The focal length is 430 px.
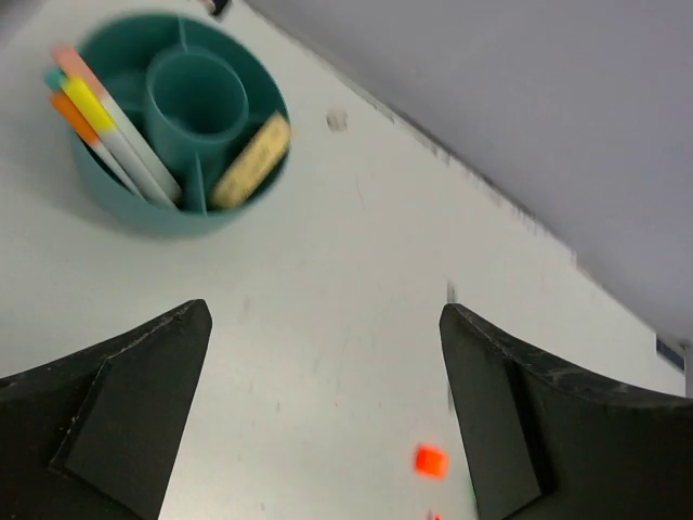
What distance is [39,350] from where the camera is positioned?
0.299 meters

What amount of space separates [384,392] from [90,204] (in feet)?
1.057

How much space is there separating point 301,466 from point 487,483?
1.029ft

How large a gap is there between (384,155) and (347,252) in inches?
5.33

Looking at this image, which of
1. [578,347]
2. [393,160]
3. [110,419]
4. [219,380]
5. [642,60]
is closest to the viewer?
[110,419]

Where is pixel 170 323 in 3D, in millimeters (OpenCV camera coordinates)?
(-48, 17, 120)

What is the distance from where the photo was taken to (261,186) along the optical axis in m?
0.308

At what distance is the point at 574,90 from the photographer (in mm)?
434

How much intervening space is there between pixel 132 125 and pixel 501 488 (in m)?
0.275

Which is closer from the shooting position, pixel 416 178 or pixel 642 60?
pixel 642 60

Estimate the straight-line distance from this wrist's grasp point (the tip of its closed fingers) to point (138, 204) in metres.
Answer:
0.180

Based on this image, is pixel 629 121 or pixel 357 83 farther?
pixel 357 83

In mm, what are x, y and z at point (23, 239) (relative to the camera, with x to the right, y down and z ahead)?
(-229, -17, 305)

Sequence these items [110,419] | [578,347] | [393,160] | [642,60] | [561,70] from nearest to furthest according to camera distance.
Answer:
[110,419], [642,60], [561,70], [393,160], [578,347]

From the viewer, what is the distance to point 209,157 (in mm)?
280

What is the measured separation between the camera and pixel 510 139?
1.729 ft

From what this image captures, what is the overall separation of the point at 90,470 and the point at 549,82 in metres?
0.502

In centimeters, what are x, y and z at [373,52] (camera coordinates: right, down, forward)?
(3.9, -24.0, 47.9)

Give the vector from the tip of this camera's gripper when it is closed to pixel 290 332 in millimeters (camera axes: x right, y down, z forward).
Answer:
(-39, 47, 250)

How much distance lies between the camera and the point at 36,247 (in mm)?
309

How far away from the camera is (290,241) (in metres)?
0.417

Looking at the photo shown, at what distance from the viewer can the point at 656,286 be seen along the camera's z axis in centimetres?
69.5

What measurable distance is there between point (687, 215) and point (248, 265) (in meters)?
0.549

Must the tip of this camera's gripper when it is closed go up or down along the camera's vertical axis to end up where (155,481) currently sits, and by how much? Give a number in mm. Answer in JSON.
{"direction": "down", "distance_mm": 40}

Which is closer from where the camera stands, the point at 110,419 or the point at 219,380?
the point at 110,419

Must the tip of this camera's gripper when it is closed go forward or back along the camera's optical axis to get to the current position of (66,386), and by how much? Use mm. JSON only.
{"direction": "back", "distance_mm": 73}

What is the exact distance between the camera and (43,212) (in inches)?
12.41
